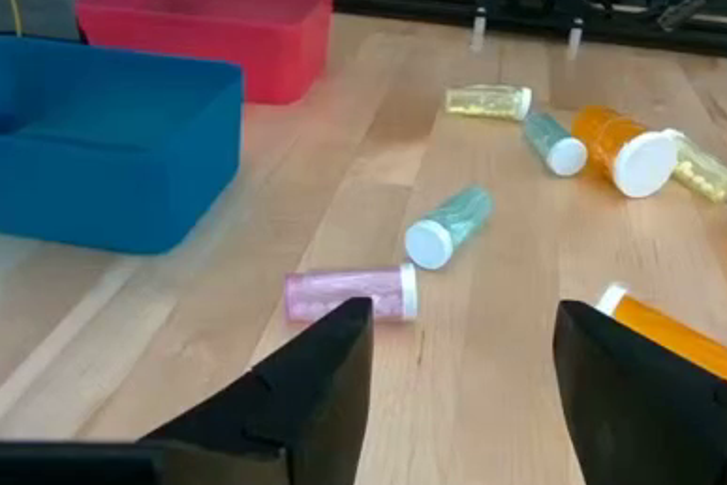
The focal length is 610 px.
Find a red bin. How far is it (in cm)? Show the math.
Pixel: (248, 29)
Edges: (79, 22), (326, 47)
Span in pixels = sqrt((326 - 79)^2 + (47 - 22)^2) = 248 px
Actual span ≈ 19.5 cm
Distance = focal length * actual span / span in pixels = 610 * 19.5 / 248 = 48.0 cm
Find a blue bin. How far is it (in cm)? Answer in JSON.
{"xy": [132, 136], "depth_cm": 42.0}
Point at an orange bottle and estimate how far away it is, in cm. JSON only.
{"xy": [726, 358], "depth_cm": 24.5}
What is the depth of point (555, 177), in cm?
42.8
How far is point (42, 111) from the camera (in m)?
0.420
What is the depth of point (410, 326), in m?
0.297
